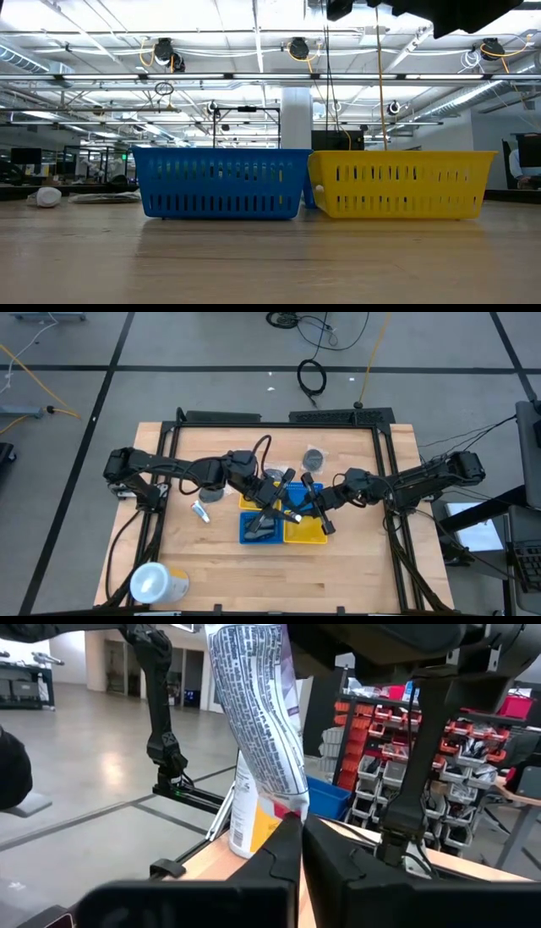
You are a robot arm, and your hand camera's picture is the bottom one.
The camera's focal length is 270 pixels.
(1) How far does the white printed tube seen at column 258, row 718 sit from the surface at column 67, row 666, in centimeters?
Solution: It's about 707.1 cm.
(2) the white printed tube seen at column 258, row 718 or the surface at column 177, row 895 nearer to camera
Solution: The surface at column 177, row 895 sits closer.
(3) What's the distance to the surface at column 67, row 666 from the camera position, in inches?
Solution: Approximately 213.4 in.
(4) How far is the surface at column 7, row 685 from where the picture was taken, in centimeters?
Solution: 444.2 cm, roughly.
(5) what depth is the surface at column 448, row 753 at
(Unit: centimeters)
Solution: The surface at column 448, row 753 sits about 189.9 cm away.
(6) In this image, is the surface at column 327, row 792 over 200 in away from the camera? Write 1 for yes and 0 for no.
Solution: 0
